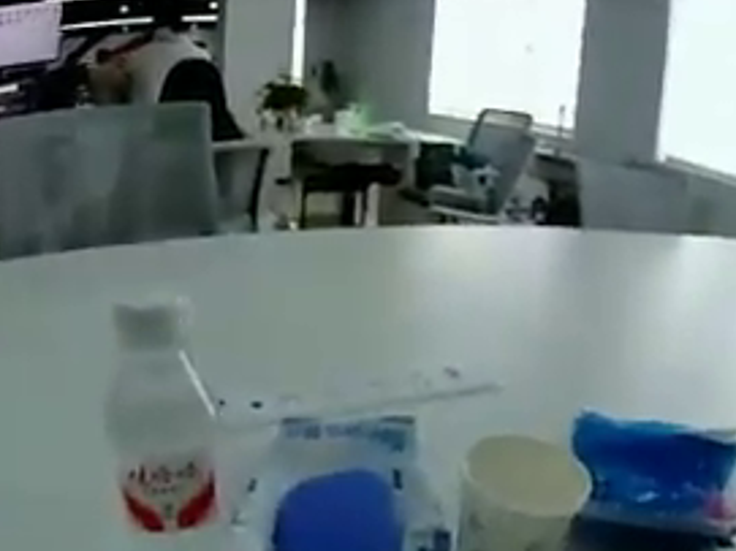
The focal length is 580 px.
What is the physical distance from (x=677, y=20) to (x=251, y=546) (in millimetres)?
2863

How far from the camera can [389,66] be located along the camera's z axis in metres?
5.059

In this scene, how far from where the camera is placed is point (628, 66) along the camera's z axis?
2.576 meters

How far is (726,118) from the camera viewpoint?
6.940 feet

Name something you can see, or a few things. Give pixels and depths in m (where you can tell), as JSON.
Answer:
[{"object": "clear plastic water bottle", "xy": [161, 470]}, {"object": "soft blue tissue pack", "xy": [664, 470], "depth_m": 0.336}, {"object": "paper cup", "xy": [520, 514], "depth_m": 0.260}]

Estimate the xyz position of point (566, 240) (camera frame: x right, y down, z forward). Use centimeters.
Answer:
(37.0, -7.4, 104.5)

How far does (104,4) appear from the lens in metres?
5.153

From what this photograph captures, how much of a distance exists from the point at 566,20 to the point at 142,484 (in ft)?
11.260

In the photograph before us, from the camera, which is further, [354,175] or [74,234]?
[354,175]

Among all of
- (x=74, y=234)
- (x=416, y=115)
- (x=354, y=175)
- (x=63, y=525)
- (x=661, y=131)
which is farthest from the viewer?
(x=416, y=115)

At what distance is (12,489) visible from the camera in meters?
0.365

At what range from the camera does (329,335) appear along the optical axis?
626mm

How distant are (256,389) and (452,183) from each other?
255.4 cm

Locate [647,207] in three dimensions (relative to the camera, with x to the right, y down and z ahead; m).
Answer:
(1.100, -0.302, 2.101)

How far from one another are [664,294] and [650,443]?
1.733 ft

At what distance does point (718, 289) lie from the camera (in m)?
0.845

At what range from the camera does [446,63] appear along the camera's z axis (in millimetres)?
4229

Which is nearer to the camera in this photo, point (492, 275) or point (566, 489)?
point (566, 489)
